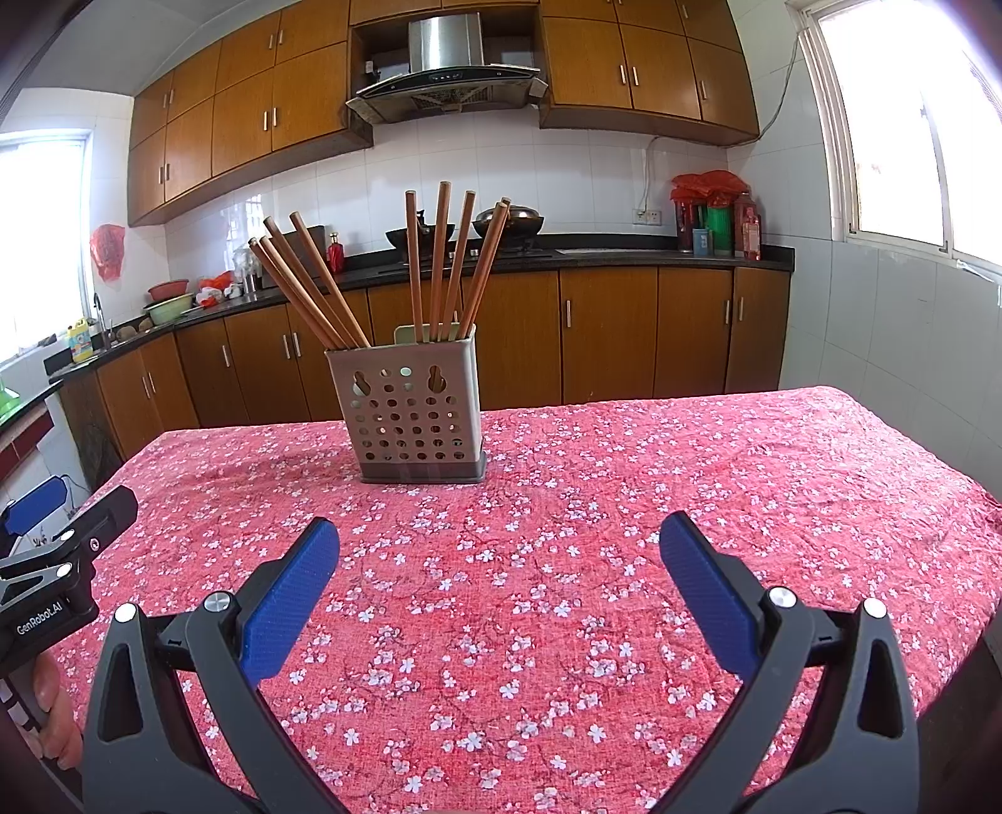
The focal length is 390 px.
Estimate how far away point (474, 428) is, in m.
0.343
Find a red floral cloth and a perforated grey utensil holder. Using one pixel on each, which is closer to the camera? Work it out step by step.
Red floral cloth: pixel (499, 645), depth ≈ 20.0 cm
Perforated grey utensil holder: pixel (408, 399), depth ≈ 33.2 cm
Comparison: 20.0 < 33.2
Closer to the camera: red floral cloth
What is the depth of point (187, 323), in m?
1.394
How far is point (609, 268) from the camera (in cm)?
138.0
